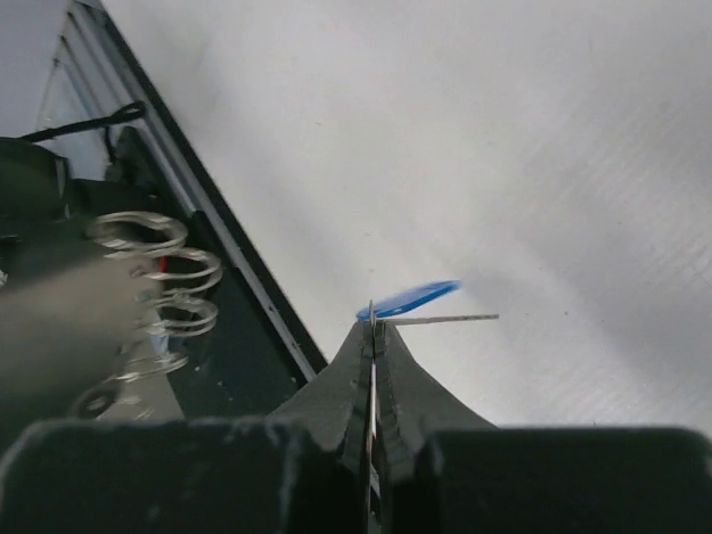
Distance of the point at (435, 297) from the lens?
24.6 centimetres
Which one is deeper in the image, the point at (549, 136) or the point at (444, 237)?
the point at (444, 237)
What depth would a depth sensor at the camera report for the point at (627, 145)?
18.8 centimetres
I need the actual distance from the point at (435, 297) to the point at (627, 145), not the on-screen one.
10.9 centimetres
Estimate depth: the point at (179, 372).
40.7 centimetres
